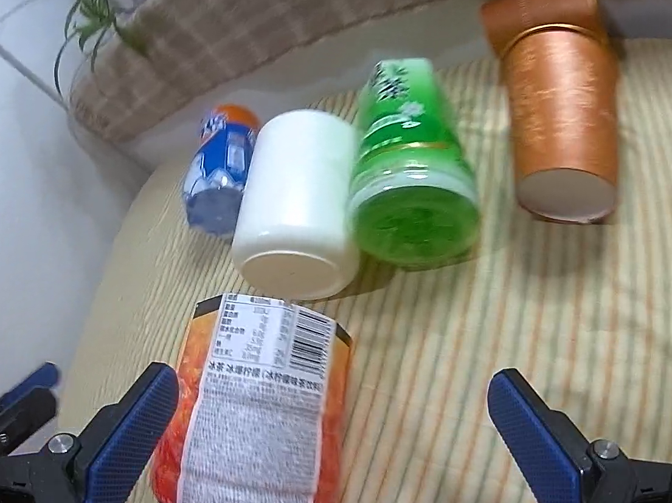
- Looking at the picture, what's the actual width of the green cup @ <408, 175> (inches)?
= 2.2
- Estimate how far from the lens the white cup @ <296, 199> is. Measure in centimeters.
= 18.9
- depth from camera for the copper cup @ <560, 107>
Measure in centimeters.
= 13.4
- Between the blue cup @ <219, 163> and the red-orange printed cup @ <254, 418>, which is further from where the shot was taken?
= blue cup
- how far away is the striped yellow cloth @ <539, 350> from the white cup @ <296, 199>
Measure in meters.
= 0.139
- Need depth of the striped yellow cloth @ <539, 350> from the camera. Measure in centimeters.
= 14.7
